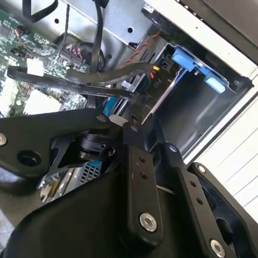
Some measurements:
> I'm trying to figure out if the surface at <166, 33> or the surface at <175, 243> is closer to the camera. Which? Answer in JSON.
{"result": "surface at <175, 243>"}
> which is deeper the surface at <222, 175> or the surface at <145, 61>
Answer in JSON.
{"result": "surface at <222, 175>"}
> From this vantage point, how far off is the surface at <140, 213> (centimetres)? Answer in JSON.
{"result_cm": 6.7}
